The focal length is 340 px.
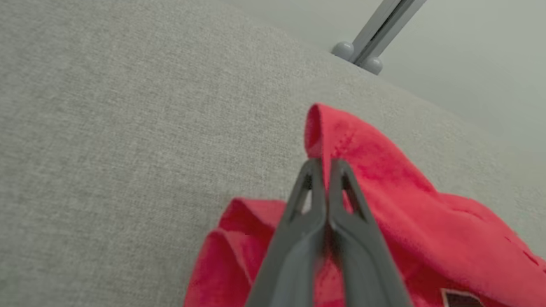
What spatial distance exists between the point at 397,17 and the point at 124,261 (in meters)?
0.637

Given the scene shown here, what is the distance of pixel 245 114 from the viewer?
0.218m

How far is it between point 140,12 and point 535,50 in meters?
0.754

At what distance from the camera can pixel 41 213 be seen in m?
0.140

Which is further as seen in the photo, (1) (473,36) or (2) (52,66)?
(1) (473,36)

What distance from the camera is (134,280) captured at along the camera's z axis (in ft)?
0.452

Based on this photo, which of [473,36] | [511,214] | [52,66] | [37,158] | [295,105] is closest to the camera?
[37,158]

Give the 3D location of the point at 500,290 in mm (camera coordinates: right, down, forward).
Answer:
(143, 88, 194)

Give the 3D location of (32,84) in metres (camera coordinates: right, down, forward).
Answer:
(-0.108, -0.032, 0.172)

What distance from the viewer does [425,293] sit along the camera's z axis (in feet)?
0.611

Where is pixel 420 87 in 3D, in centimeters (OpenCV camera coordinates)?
(33.3, -15.0, 72.3)

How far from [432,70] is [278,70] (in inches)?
21.79

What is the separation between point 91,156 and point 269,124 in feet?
0.325

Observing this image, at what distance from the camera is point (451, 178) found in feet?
0.897

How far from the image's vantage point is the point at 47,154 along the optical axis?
15.5 cm

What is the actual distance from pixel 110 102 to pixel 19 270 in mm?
85

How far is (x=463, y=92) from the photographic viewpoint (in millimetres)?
721

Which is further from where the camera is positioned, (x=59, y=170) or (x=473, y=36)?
(x=473, y=36)

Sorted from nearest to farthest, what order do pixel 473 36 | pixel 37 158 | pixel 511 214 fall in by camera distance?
1. pixel 37 158
2. pixel 511 214
3. pixel 473 36

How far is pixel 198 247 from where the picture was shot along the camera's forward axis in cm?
15.4

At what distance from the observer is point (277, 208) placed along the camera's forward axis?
170 mm

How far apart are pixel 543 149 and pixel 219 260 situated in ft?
3.381

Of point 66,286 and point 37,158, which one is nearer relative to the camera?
point 66,286
